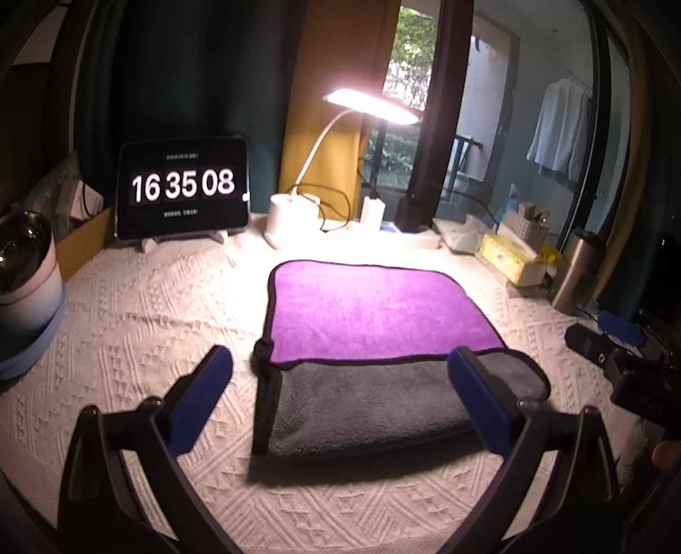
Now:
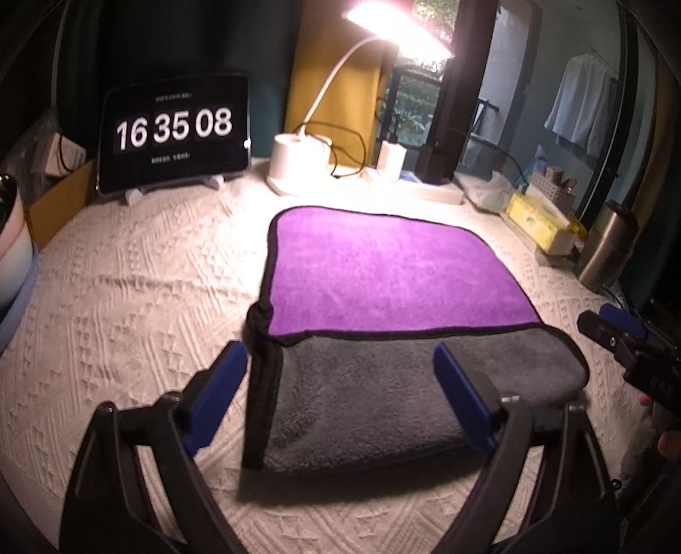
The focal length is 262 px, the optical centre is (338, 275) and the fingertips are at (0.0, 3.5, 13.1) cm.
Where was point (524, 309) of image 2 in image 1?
[488, 337]
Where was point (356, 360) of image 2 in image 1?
[337, 380]
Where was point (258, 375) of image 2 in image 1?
[263, 390]
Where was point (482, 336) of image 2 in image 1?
[443, 361]
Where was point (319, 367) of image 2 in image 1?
[309, 384]
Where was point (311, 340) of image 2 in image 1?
[303, 365]
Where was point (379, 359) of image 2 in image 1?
[354, 379]
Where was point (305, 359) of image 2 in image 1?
[298, 378]
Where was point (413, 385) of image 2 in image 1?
[381, 397]
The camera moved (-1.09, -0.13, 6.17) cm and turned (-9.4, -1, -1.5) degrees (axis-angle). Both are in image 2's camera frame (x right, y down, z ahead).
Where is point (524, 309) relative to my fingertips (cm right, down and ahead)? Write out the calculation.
Match in image 1: (488, 337)
Lens distortion: too large to triangulate
Depth by eye ≈ 24.2 cm
Right of the camera ≈ 21.3 cm
Down from the camera ≈ 3.9 cm
Offset = (right, down, depth) - fingertips = (21.3, 3.9, 24.2) - (0.0, 3.5, 13.1) = (21.3, 0.4, 11.1) cm
Would closing now pinch that exact spot? no
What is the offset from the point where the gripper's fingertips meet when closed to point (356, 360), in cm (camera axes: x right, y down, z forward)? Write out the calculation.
Match in image 1: (337, 380)
Lens distortion: too large to triangulate
Depth by eye ≈ 16.5 cm
Right of the camera ≈ 1.2 cm
Down from the camera ≈ 5.6 cm
Offset = (right, down, depth) - fingertips = (1.2, 5.6, 16.5) - (0.0, 3.5, 13.1) = (1.2, 2.1, 3.4) cm
Would closing now pinch that exact spot? no
